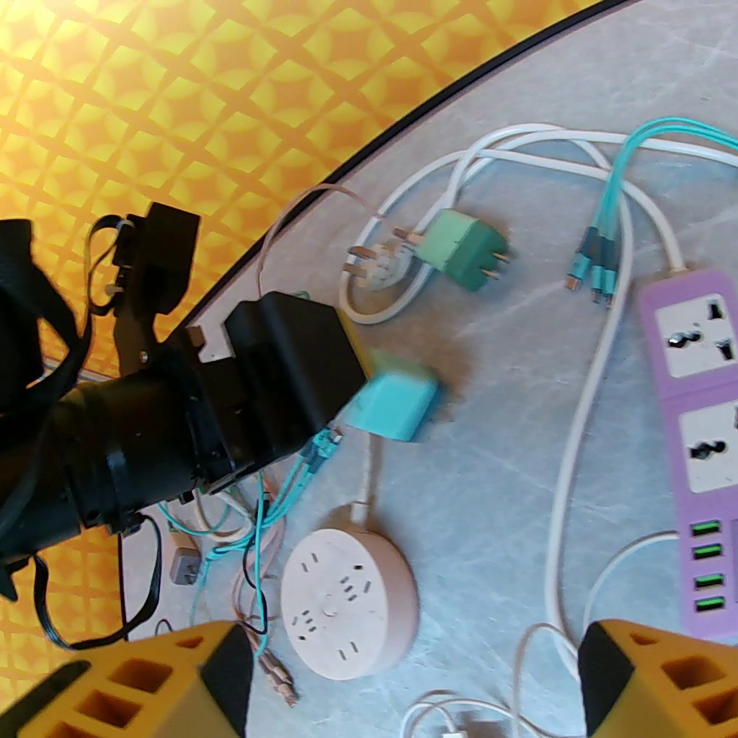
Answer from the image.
Euclidean distance, fingertips → the teal plug at pixel column 397, row 398 in inches? Return JSON. -> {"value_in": 7.5}
